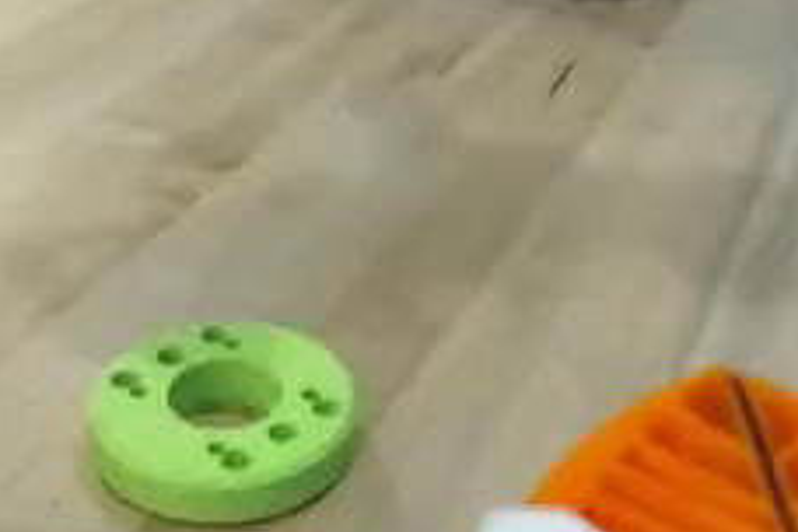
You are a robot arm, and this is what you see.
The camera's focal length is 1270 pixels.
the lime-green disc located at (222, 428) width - 8 cm
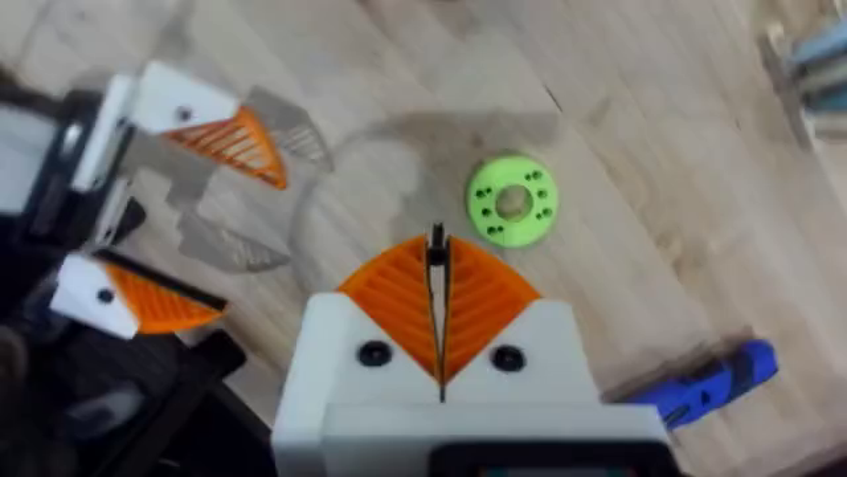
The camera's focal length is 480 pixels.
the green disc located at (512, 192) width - 9 cm
